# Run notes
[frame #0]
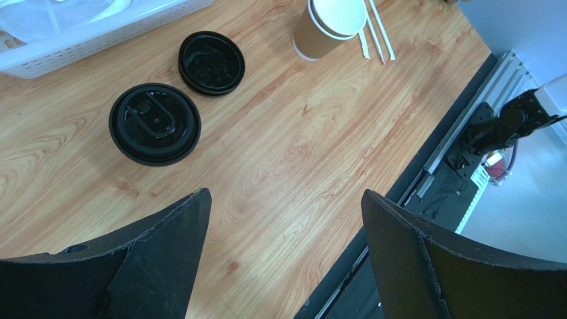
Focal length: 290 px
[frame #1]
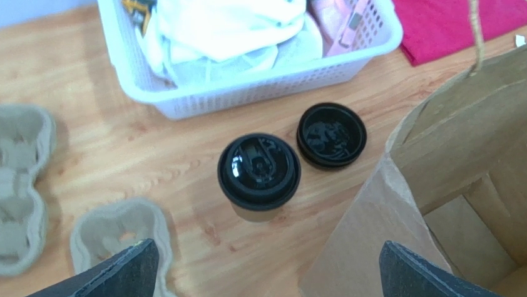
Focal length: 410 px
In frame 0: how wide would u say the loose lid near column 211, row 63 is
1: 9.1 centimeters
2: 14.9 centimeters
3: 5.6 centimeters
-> 1
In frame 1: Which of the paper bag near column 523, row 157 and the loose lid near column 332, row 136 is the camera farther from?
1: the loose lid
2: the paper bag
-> 1
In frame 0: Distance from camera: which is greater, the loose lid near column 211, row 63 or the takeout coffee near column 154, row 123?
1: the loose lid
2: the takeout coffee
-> 1
